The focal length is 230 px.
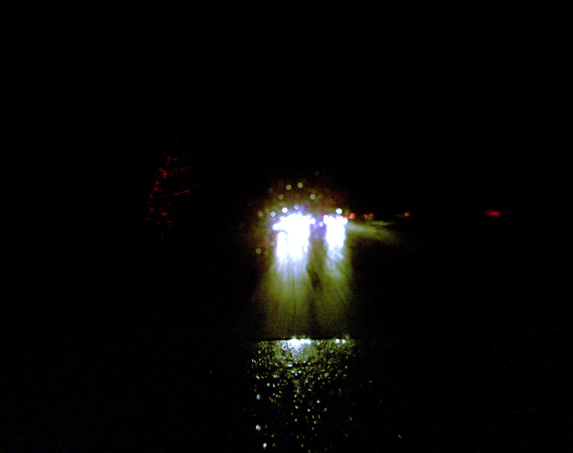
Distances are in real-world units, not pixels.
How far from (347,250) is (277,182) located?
42.5 m

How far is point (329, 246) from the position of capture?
502 inches

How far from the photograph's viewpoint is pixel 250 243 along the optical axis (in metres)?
15.7

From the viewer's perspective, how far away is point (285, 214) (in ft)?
95.0

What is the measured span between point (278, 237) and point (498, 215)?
2254 cm

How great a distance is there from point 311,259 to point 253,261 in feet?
7.41

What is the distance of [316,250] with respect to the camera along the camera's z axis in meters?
11.4

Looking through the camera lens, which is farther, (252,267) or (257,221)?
(257,221)

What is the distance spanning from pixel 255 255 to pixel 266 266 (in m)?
2.59

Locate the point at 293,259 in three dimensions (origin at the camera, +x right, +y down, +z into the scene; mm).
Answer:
(293, 1282, 9202)

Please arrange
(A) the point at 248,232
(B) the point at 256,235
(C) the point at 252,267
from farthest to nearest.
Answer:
(A) the point at 248,232, (B) the point at 256,235, (C) the point at 252,267

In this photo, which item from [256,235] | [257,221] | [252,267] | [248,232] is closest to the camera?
[252,267]

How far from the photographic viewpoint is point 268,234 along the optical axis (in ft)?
74.5

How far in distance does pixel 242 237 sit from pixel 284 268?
43.2 feet

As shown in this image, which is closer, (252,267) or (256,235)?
(252,267)

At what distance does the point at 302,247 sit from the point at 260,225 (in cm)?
3131

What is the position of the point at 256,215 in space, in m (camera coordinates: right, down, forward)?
(-6.12, -2.12, 47.45)

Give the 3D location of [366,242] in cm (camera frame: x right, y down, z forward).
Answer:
(481, 97, 1382)

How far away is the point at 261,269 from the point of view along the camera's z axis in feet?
25.5

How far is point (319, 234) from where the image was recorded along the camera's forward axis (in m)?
21.3

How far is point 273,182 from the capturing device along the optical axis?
53.0 meters

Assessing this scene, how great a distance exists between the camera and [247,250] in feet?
40.4

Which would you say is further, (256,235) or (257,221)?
(257,221)
